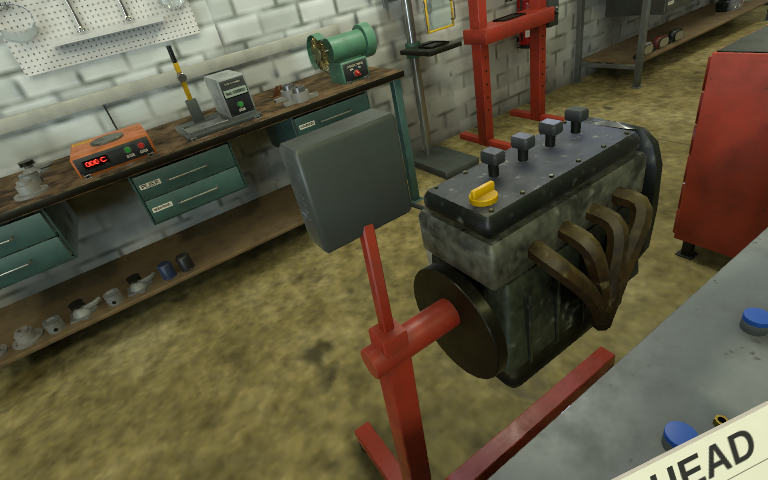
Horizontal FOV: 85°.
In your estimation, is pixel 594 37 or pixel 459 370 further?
pixel 594 37

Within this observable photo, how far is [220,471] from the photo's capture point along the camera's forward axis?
5.092 ft

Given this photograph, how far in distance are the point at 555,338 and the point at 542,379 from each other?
72.4 centimetres

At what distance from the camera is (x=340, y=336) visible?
2.012 meters

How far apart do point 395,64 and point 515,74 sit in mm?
1393

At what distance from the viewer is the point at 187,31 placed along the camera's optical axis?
8.028 feet

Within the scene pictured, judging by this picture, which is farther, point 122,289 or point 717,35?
point 717,35

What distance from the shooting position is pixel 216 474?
1.545 m

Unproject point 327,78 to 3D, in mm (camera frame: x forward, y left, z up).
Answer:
(2759, 369, 1056)

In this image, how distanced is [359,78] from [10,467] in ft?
8.173

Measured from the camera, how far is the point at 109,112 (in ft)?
7.889

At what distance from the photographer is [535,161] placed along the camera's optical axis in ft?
3.009

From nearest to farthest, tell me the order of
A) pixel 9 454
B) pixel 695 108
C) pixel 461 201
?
1. pixel 461 201
2. pixel 9 454
3. pixel 695 108

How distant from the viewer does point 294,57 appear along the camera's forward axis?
2.852m

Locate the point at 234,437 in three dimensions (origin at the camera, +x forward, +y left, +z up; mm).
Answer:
(1661, 588, -777)

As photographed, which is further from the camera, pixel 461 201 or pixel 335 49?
pixel 335 49

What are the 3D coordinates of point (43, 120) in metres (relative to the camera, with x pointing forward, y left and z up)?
(2.236, 1.804, 0.633)

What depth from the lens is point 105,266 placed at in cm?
259.4

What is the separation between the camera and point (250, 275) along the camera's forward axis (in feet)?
8.554

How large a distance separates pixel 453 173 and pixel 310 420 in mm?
2097

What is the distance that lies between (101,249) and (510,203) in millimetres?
2725

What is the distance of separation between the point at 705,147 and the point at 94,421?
2839mm

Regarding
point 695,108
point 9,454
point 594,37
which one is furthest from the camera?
point 594,37
